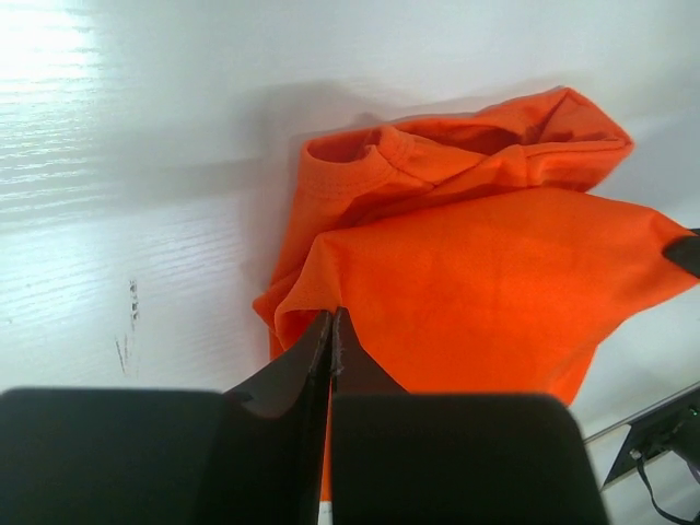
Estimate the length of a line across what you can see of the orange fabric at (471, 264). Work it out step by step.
Actual size ≈ 19.1 cm
Edges: (255, 308), (674, 223)
Apparent size = √((674 − 255)² + (308 − 223)²) = 428 px
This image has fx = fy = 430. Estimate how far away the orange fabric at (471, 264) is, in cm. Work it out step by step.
Distance from the camera = focal length × actual size ÷ apparent size = 430 × 19.1 ÷ 428 = 19.2 cm
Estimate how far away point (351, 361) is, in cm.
9.6
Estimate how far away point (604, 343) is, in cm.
37.0
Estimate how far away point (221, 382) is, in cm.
22.0
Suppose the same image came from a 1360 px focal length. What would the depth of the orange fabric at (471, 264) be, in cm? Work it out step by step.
Distance from the camera = focal length × actual size ÷ apparent size = 1360 × 19.1 ÷ 428 = 60.7 cm
